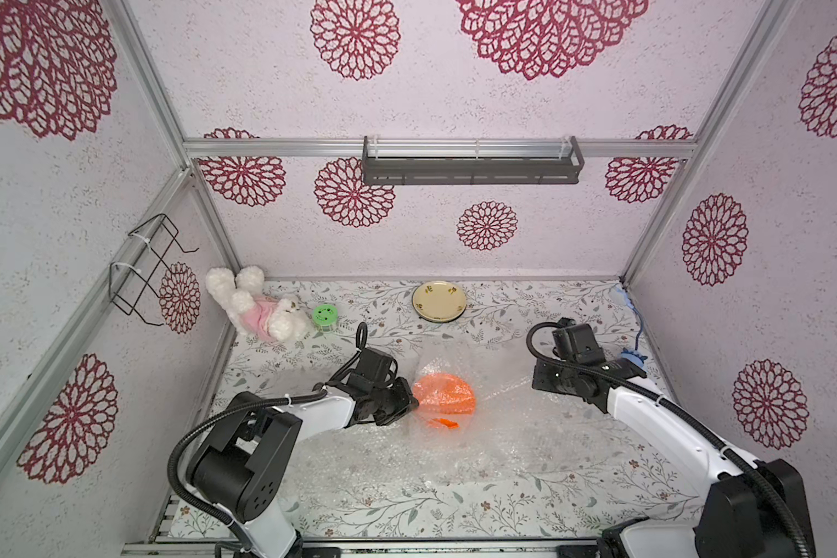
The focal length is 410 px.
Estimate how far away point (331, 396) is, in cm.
65.0
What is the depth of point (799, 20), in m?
0.725
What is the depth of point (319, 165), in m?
0.998
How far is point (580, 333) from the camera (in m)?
0.669
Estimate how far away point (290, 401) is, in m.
0.536
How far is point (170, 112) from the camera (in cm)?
86.9
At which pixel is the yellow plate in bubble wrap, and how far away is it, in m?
(438, 302), 1.160 m
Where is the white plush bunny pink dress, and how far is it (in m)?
(272, 319), 1.003 m
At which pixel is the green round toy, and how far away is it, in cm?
(322, 314), 109.2 cm
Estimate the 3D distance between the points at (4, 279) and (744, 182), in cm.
128.5
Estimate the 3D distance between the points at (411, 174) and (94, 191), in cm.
58.9
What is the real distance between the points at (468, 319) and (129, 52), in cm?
92.6
